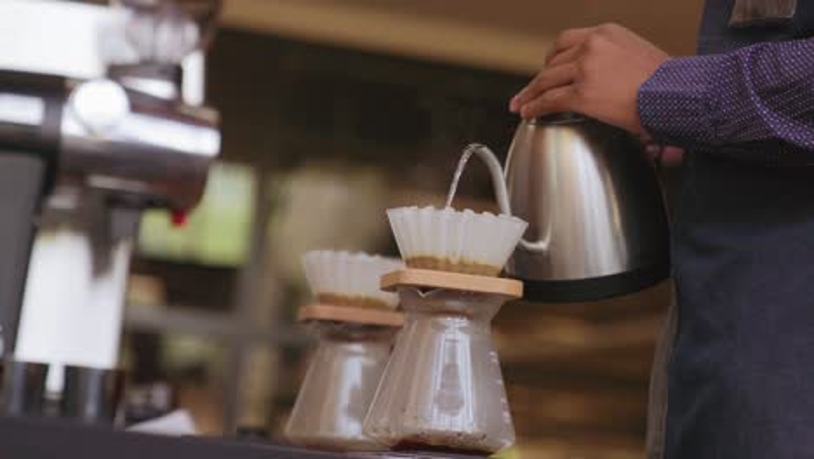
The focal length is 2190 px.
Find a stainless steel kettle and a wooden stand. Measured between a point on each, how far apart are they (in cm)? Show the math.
Stainless steel kettle: at (581, 209), depth ≈ 206.1 cm
Wooden stand: at (453, 282), depth ≈ 187.3 cm
Difference across the image ≈ 14.1 cm
Depth difference = 206.1 − 187.3 = 18.8 cm
Distance = √(difference across the image² + depth difference²) = √(14.1² + 18.8²) = 23.5 cm
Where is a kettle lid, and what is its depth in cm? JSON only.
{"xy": [559, 119], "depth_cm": 209.4}
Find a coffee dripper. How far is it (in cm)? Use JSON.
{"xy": [343, 350], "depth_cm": 211.0}
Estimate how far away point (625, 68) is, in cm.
196.7
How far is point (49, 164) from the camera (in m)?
1.896
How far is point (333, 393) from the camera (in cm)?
208.5
